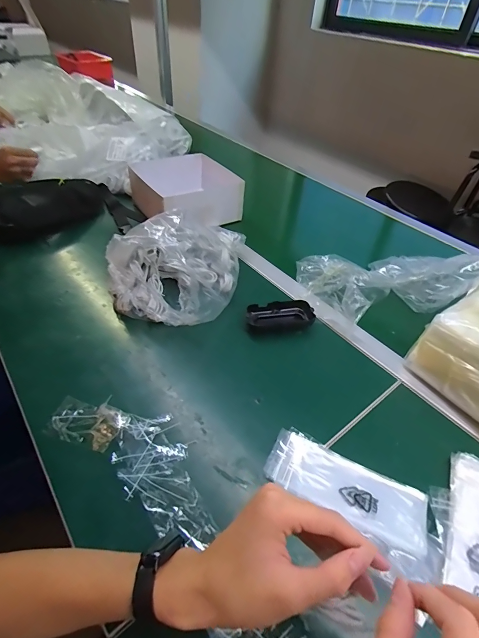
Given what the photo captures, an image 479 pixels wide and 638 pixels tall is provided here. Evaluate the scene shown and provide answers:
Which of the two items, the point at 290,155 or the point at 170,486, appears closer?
the point at 170,486

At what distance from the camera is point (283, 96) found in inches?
76.64

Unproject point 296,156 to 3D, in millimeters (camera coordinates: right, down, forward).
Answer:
(340, -972, 2021)

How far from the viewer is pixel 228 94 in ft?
5.386

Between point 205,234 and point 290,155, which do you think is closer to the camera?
point 205,234

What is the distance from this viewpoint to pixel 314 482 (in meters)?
0.389

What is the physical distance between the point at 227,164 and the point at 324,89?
0.650 meters

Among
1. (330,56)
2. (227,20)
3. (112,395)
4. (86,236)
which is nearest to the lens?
(112,395)

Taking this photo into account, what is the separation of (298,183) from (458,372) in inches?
79.73

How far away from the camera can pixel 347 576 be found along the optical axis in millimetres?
214

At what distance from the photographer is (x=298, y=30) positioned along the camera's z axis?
5.752ft

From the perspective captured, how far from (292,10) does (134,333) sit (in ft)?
6.612

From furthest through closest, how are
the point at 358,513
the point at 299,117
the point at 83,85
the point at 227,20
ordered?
the point at 299,117 > the point at 227,20 > the point at 83,85 > the point at 358,513

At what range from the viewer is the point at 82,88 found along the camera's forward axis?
3.866 ft

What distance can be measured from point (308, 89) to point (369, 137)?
16.99 inches

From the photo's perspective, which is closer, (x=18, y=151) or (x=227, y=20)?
(x=18, y=151)

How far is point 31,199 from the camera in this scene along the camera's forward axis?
74.2 cm

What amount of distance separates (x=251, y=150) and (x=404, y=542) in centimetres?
192.9

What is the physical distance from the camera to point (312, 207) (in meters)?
2.294

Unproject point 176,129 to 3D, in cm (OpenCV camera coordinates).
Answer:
(-20.3, -61.1, 109.0)

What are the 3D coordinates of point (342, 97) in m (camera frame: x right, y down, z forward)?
(0.553, -1.189, 1.822)

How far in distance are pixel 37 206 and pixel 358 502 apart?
83.4 cm

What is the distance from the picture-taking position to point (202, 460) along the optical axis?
1.322 feet
